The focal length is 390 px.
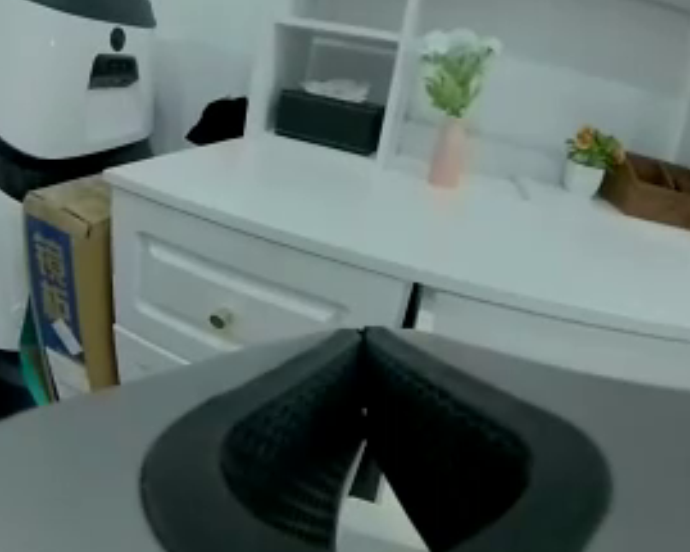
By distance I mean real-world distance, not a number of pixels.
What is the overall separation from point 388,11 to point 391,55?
0.11 metres

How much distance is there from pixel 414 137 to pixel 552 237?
477mm

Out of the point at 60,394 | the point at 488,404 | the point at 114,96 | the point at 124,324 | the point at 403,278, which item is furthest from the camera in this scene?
the point at 114,96

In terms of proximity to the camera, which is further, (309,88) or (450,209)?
(309,88)

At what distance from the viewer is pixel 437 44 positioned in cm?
55.8

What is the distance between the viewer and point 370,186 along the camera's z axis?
1.947 feet

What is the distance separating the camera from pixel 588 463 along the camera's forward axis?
0.194 feet

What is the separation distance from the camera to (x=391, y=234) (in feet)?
1.46

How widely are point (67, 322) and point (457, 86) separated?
751mm

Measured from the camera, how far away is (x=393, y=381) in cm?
10.1

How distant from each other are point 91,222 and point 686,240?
97.8cm

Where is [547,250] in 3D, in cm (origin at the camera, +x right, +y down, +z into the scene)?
(26.4, -2.2, 47.6)

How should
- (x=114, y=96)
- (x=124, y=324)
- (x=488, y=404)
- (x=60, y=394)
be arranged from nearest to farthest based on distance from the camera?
(x=488, y=404) → (x=124, y=324) → (x=60, y=394) → (x=114, y=96)

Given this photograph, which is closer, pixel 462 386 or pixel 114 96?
pixel 462 386

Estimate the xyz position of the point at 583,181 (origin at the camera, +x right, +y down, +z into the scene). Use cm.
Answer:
(51.3, -17.7, 73.1)

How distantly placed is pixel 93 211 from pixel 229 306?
0.24 meters

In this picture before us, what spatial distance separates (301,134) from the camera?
742 mm

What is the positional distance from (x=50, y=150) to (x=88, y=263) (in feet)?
1.08

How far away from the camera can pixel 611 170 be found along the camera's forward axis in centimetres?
71.6

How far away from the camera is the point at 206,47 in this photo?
36.65 inches

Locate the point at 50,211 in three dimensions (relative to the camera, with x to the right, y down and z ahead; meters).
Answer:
(-0.423, -0.065, 0.482)

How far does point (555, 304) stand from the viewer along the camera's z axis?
1.197 feet
